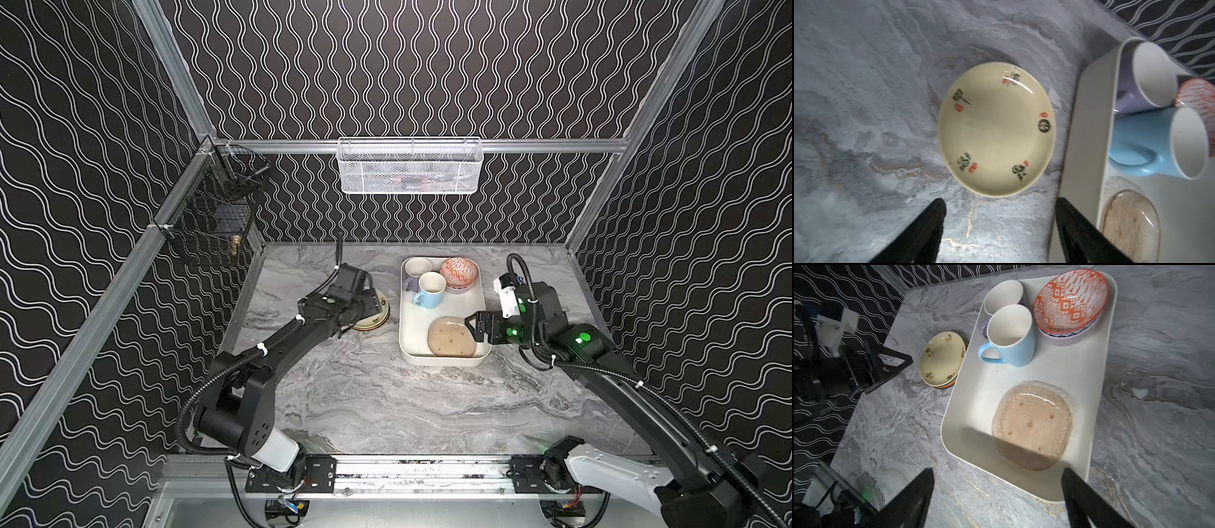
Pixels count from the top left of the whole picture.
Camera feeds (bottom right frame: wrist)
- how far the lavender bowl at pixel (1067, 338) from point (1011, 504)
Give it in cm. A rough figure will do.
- 30 cm
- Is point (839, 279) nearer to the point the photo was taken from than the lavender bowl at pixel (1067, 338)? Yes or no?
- No
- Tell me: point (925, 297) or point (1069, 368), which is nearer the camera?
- Point (1069, 368)
